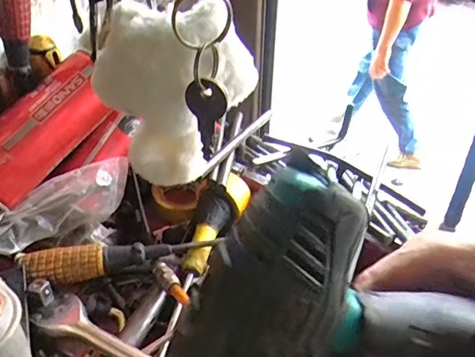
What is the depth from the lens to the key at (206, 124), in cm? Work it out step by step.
Edge pixels: (189, 83), (212, 154)
Physical size across the line of sight ≈ 3.4 cm
Apparent size = √((212 − 189)² + (154 − 83)²) = 75 px
Focal length ≈ 450 px
Depth = focal length × physical size ÷ apparent size = 450 × 3.4 ÷ 75 = 20.4 cm
